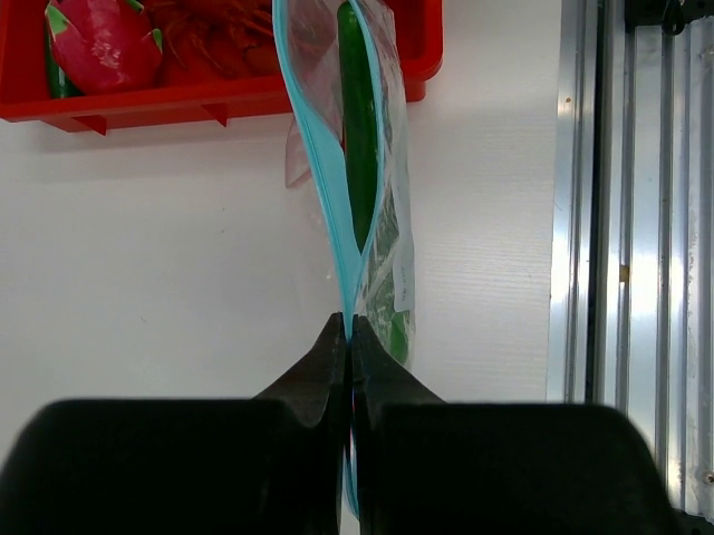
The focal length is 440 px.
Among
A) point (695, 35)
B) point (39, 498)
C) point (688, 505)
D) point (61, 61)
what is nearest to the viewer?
point (39, 498)

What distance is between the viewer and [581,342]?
0.37 metres

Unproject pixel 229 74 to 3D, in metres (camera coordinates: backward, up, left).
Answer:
(-0.449, 0.206, 0.135)

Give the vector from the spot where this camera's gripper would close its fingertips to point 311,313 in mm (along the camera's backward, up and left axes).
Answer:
(-264, -21, 43)

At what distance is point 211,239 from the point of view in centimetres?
44.3

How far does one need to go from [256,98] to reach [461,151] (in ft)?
0.63

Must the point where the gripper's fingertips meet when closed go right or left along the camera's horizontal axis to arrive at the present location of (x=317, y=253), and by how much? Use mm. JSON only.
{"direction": "left", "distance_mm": 38}

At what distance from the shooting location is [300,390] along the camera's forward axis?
83 mm

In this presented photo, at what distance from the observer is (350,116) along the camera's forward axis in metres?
0.14

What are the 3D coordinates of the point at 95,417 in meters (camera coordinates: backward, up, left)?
(-0.033, -0.011, 0.020)

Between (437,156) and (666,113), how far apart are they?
7.81 inches

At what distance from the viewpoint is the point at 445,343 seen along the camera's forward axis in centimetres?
38.7

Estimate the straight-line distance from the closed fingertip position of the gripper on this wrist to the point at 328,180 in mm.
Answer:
53

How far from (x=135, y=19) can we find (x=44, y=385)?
388 mm

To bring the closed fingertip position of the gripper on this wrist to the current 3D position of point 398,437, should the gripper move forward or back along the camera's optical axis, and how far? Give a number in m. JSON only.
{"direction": "back", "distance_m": 0.113}

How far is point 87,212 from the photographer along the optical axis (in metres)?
0.48

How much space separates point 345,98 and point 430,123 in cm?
29.4

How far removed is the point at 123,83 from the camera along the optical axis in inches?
15.97

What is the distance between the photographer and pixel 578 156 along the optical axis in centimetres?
38.8

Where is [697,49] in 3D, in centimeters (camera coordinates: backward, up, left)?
(-37.4, 19.3, -29.4)

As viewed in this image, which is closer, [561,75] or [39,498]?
[39,498]

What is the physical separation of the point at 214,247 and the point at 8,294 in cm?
25.6

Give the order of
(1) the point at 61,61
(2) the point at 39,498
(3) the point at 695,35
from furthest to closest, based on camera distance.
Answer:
(1) the point at 61,61, (3) the point at 695,35, (2) the point at 39,498

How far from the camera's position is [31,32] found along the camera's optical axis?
450 millimetres

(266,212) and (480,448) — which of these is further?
(266,212)

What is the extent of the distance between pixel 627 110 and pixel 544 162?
3.29 inches

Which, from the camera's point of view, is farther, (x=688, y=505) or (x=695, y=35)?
(x=695, y=35)
